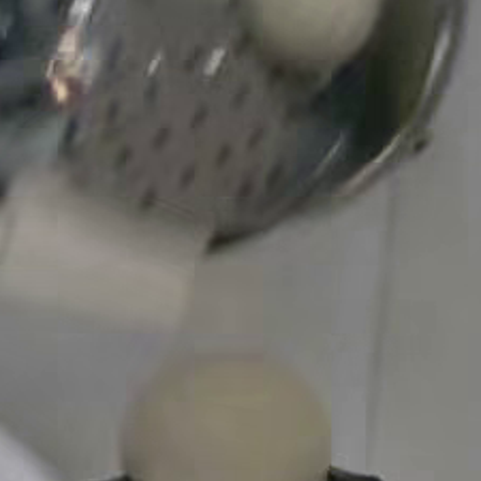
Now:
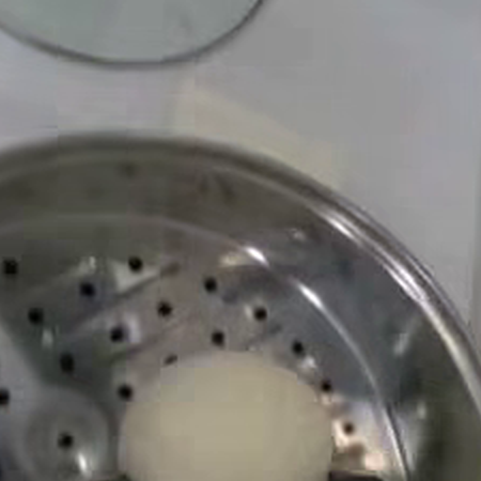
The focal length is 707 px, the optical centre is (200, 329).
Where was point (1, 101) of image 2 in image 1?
out of view
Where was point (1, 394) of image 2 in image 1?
out of view
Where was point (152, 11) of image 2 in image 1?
out of view
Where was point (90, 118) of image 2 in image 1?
out of view
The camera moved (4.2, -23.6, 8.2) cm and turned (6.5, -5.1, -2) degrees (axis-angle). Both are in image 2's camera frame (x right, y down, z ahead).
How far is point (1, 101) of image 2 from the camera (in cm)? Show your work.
In image 1: out of view, so can't triangulate
Depth by eye ≈ 45.3 cm
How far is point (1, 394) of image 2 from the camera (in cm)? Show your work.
In image 1: out of view, so can't triangulate
Depth by eye ≈ 28.6 cm
